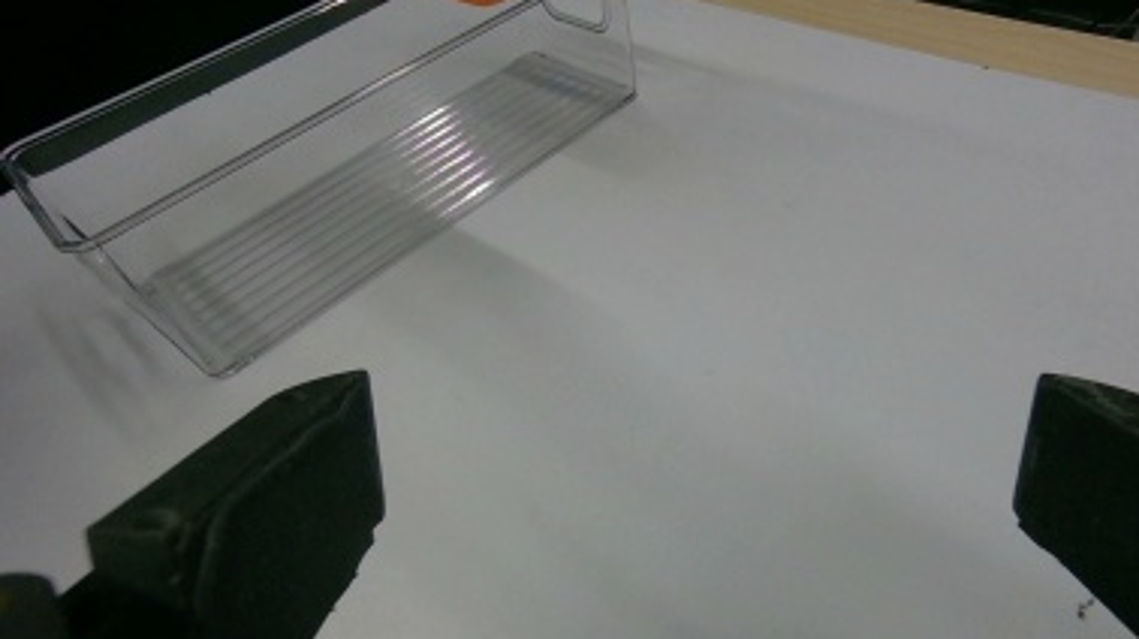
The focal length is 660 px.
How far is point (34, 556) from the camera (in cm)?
22.0
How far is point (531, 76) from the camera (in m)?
0.383
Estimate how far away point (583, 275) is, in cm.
27.1
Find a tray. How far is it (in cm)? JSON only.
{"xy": [284, 107], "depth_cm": 39.9}
